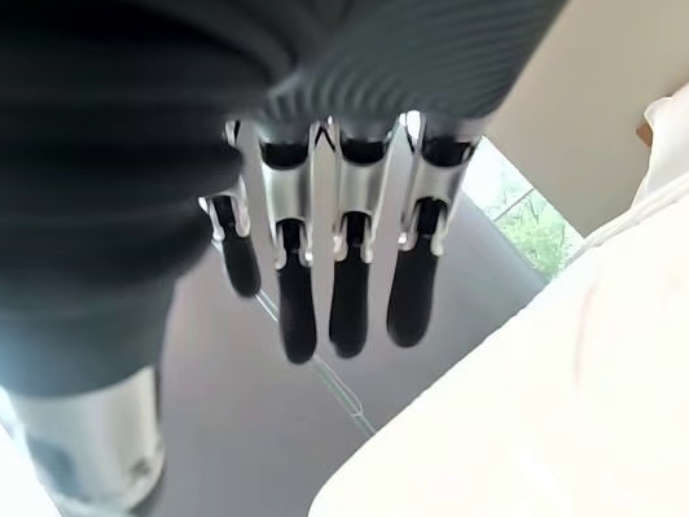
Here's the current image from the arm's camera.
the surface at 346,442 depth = 105 centimeters
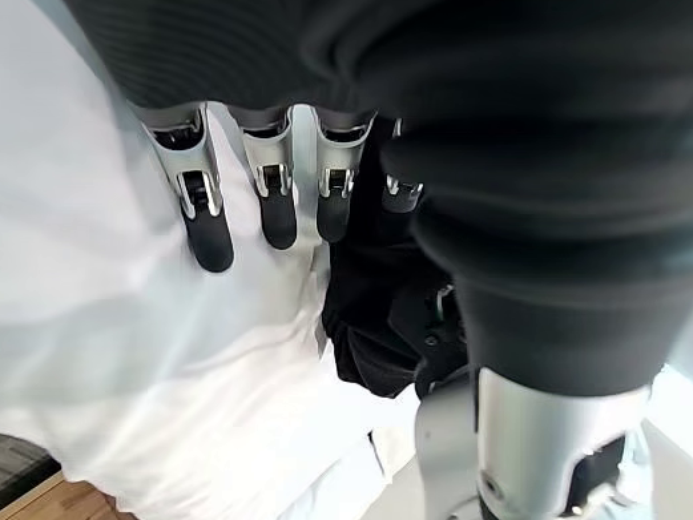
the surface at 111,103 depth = 13 centimeters
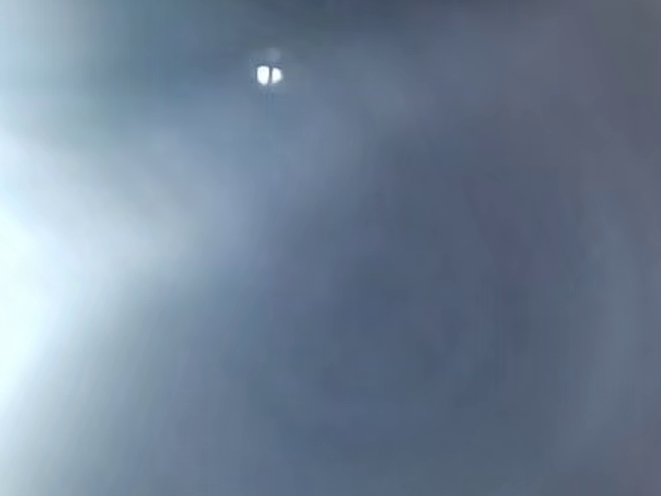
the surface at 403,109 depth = 8 centimeters
